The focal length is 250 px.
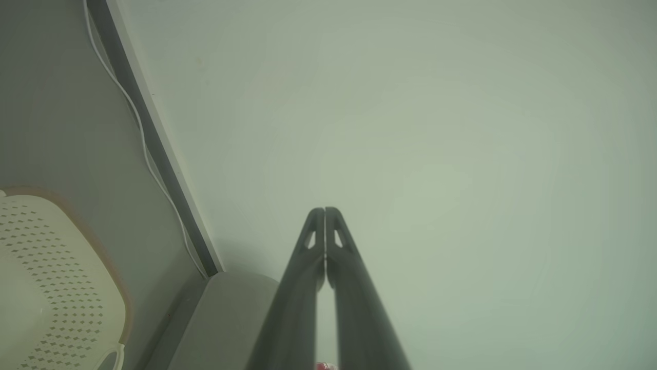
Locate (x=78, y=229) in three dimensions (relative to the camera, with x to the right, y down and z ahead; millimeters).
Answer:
(-342, 71, 332)

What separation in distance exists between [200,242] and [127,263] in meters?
0.279

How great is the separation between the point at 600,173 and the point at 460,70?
1.532 feet

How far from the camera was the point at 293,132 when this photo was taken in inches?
24.84

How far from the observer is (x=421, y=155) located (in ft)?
2.086

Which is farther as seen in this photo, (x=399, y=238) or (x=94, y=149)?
(x=399, y=238)

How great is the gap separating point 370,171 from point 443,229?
0.954ft

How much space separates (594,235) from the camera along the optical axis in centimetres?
69.3

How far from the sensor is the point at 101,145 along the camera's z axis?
0.523 meters

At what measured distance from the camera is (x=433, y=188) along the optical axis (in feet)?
2.224

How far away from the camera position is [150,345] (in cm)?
59.9

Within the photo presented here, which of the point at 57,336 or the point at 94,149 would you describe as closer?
the point at 57,336

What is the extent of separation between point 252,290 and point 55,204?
1.605ft

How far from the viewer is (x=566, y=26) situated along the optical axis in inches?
18.41

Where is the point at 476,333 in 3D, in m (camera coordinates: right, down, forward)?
(0.577, 0.606, 0.957)

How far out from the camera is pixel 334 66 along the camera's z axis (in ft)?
1.793

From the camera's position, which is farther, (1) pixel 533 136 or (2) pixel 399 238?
(2) pixel 399 238

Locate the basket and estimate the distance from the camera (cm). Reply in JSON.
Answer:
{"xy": [56, 277], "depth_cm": 36.8}
